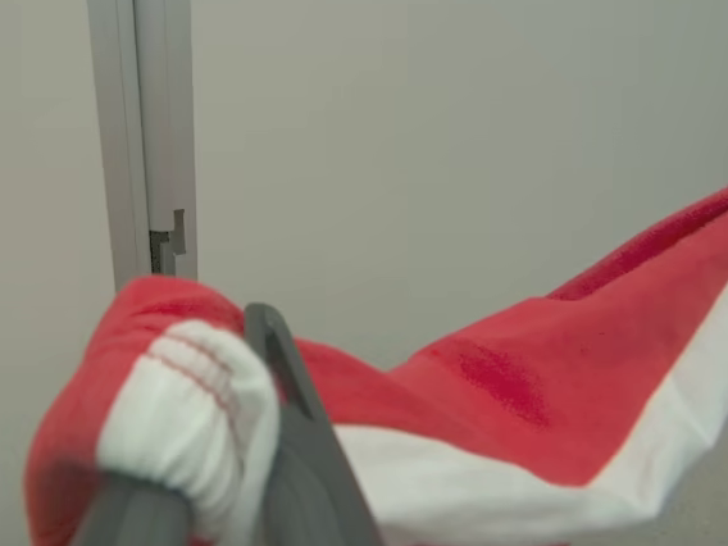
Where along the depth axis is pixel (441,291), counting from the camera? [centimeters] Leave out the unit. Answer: 62.5
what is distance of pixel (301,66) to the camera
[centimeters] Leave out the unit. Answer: 44.8
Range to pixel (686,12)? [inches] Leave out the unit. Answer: 28.2
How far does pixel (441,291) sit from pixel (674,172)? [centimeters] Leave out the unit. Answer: 36.8
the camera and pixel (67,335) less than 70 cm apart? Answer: yes
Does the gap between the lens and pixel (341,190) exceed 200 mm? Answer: yes
